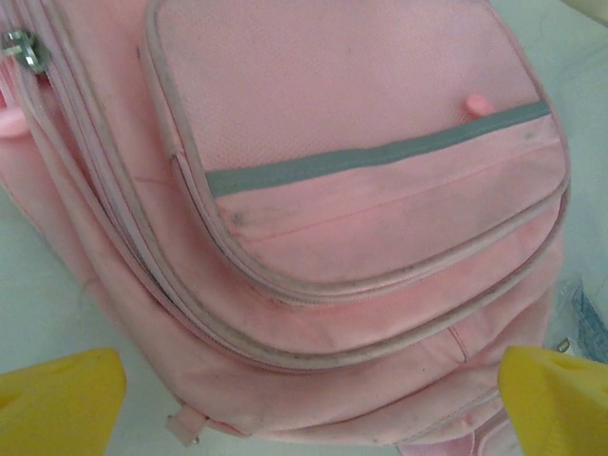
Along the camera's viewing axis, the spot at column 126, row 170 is 13 cm out.
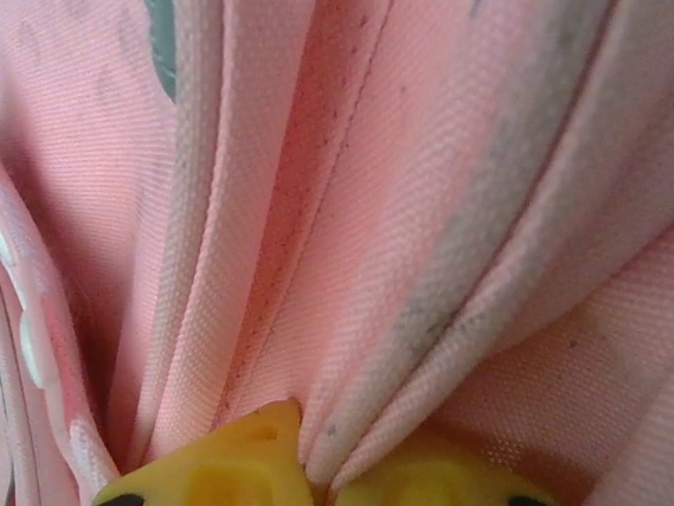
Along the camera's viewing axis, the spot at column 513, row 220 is 5 cm out.
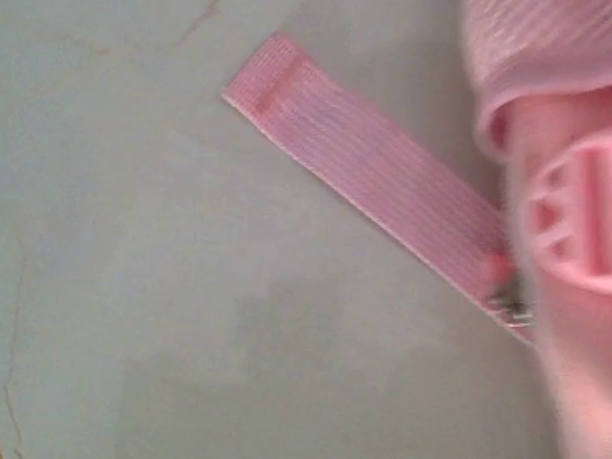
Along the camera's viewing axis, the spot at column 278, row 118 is 18 cm out.
